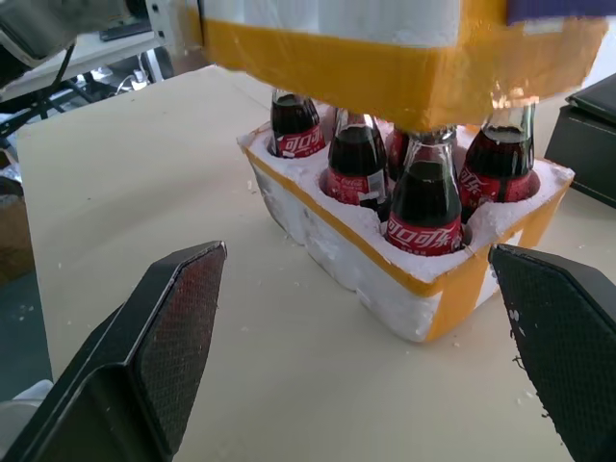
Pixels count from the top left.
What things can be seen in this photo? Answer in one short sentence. Glass bottles of dark soda, a white foam box with yellow tape, a matching foam piece above it, black gripper fingers and a pale tabletop are in view.
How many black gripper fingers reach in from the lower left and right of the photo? Two fingers.
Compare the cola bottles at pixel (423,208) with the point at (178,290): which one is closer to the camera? the point at (178,290)
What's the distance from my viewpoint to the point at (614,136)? 36.8 cm
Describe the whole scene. Glass bottles of dark soda with red labels stand in a white foam box edged with yellow tape on a pale tabletop. Another foam piece with yellow tape is above the bottles, partly hiding their tops. Two black gripper fingers reach in from the lower edges, and cables and other equipment show in the upper left.
